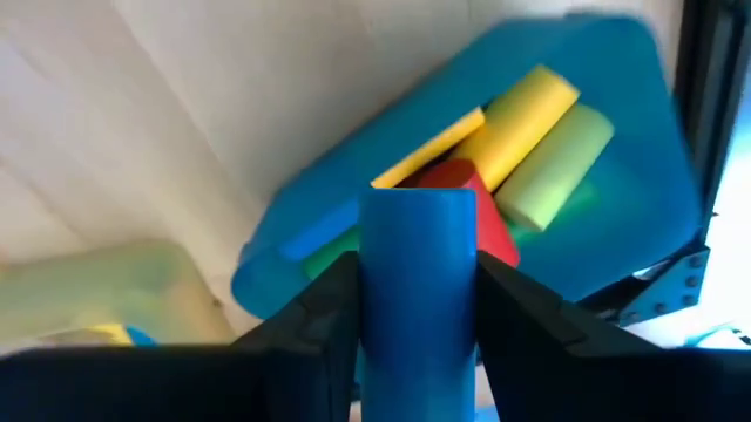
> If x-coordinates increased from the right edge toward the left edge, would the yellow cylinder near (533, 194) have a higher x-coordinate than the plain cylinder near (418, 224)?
no
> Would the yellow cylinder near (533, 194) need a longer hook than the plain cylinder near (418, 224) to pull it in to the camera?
yes
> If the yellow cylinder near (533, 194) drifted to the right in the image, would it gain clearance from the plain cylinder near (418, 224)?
yes
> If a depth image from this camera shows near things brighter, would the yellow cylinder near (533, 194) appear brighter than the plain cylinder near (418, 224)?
no
